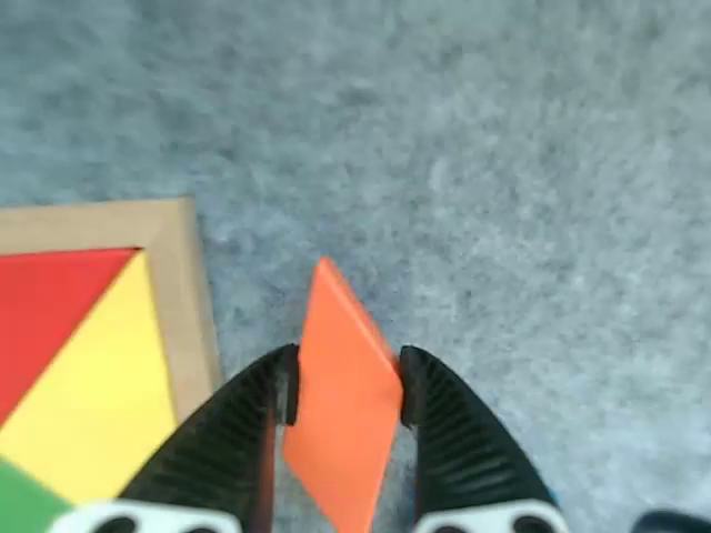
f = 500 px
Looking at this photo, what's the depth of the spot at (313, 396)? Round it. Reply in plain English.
The spot at (313, 396) lies at roughly 0.12 m from the camera.

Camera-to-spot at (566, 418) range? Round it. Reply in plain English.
The distance between the lens and the spot at (566, 418) is 0.14 m.

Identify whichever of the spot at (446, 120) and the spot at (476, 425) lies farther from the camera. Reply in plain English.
From the camera's viewpoint, the farther of the spot at (446, 120) and the spot at (476, 425) is the spot at (446, 120).

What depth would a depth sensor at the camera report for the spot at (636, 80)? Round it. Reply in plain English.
The camera sees the spot at (636, 80) at a depth of 0.11 m.

